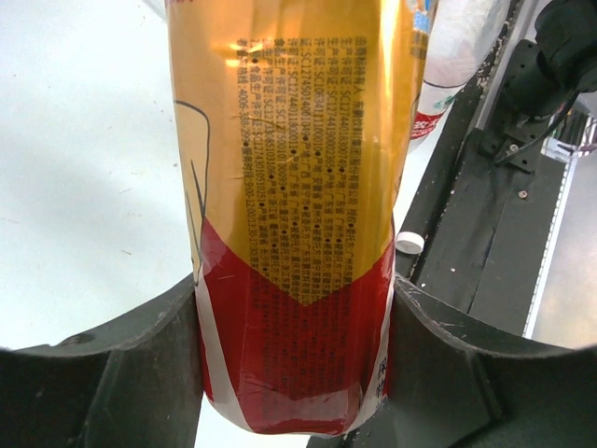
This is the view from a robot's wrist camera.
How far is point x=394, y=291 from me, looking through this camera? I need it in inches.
4.3 in from the camera.
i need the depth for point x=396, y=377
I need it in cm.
That's 10.6 cm.
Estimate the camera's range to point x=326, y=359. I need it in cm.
Maybe 10.1 cm.
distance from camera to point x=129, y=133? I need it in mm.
Estimated at 397 mm.
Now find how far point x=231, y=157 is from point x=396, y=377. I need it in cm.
My estimate is 7.7 cm.
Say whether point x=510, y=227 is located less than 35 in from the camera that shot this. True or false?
true
